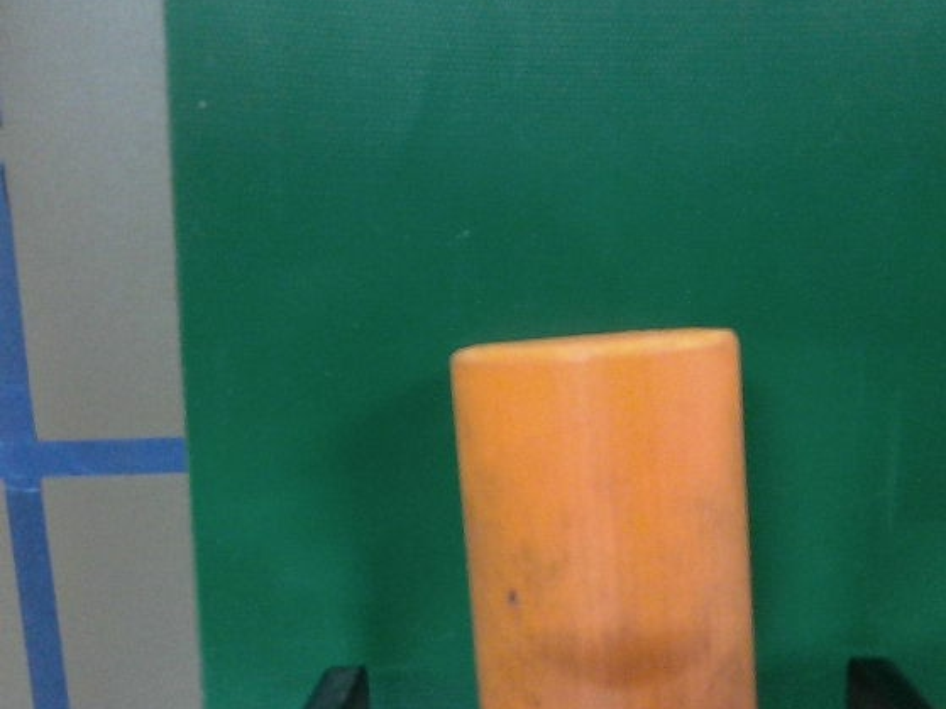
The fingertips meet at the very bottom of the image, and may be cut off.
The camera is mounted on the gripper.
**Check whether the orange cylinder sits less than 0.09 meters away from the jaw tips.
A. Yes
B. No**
A

